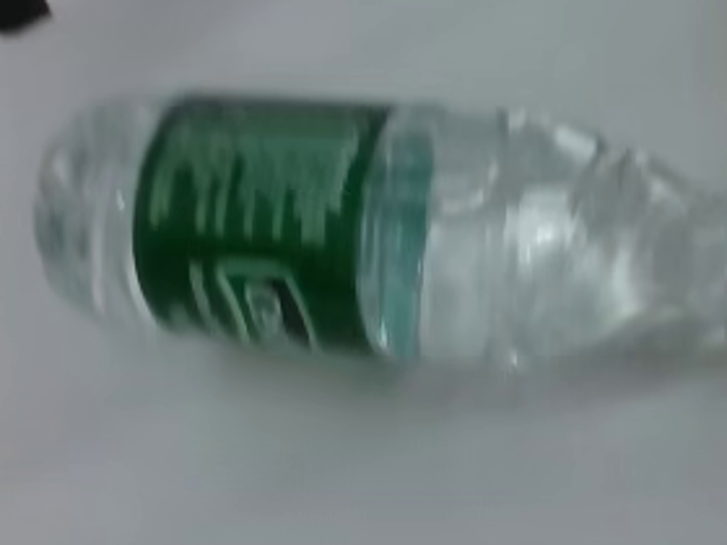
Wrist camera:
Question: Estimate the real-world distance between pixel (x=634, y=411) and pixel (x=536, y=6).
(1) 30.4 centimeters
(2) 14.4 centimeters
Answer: (2)

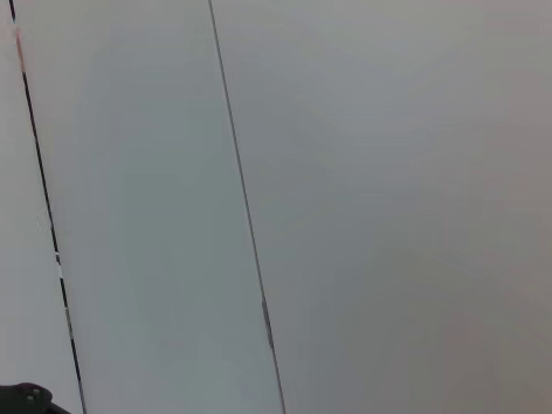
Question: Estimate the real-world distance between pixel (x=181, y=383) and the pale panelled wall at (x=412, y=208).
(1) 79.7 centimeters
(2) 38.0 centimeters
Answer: (2)

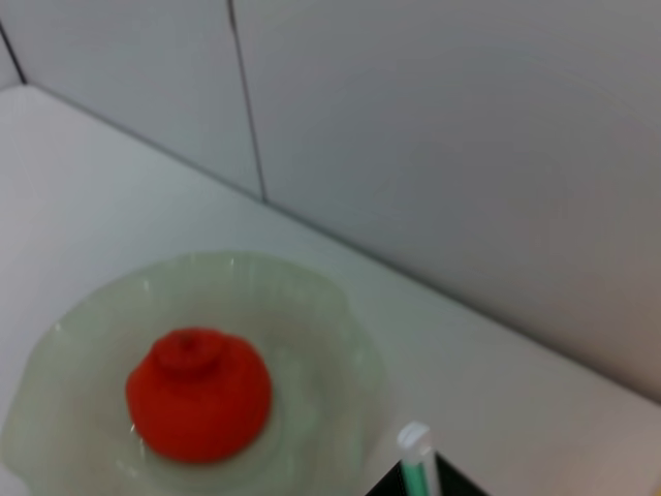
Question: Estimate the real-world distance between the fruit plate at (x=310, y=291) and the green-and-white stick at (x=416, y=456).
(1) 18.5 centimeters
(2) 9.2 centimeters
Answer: (1)

